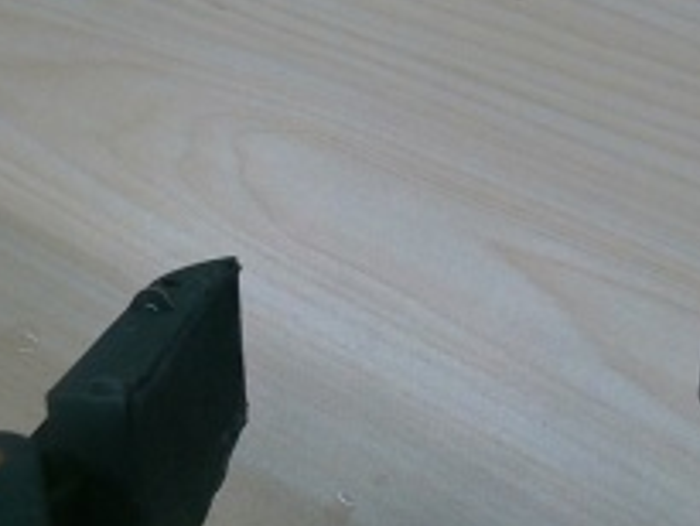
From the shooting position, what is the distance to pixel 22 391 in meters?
0.149

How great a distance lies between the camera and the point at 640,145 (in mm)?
188

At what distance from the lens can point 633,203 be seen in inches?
6.94

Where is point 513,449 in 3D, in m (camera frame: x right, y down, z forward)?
(0.032, 0.036, 0.140)

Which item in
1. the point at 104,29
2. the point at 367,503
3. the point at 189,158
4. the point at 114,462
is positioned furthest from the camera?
the point at 104,29

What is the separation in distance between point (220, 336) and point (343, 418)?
5.8cm

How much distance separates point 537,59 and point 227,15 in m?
0.090

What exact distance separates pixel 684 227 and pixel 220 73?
126 millimetres

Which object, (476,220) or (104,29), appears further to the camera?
(104,29)

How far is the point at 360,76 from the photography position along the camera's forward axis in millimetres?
202

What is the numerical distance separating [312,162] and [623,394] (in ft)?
0.296

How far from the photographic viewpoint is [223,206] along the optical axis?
176 millimetres

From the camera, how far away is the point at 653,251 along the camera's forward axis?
16.8 centimetres

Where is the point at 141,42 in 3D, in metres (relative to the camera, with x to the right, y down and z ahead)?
(-0.057, -0.061, 0.211)

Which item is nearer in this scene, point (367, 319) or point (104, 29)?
point (367, 319)

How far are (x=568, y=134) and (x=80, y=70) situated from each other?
0.131m

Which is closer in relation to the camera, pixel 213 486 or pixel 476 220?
pixel 213 486

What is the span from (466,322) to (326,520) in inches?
1.97

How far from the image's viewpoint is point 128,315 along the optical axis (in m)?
0.085

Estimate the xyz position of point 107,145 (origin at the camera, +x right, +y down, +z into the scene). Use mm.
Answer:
(-59, -29, 187)

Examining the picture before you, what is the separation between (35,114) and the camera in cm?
19.4

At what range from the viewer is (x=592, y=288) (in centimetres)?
16.2

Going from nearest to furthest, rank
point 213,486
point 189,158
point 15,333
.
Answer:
point 213,486
point 15,333
point 189,158
